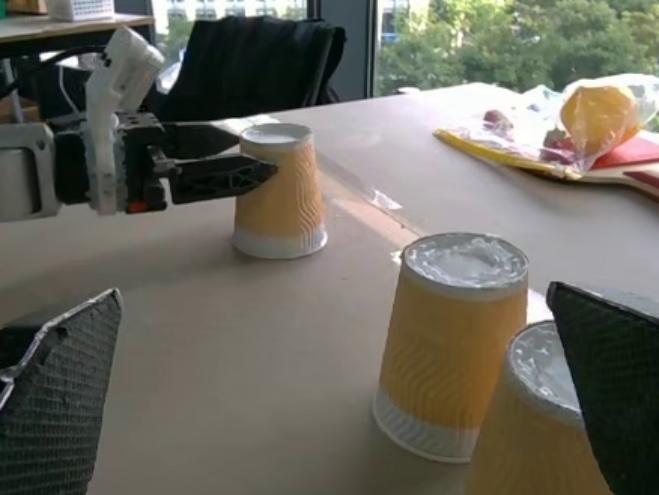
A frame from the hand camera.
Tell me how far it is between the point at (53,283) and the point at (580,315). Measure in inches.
15.1in
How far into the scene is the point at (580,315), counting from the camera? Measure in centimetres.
9.7cm
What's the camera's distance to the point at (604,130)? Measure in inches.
22.6in
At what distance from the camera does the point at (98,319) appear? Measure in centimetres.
8.9cm
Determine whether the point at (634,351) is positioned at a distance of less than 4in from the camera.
yep
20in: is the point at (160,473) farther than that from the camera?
nope
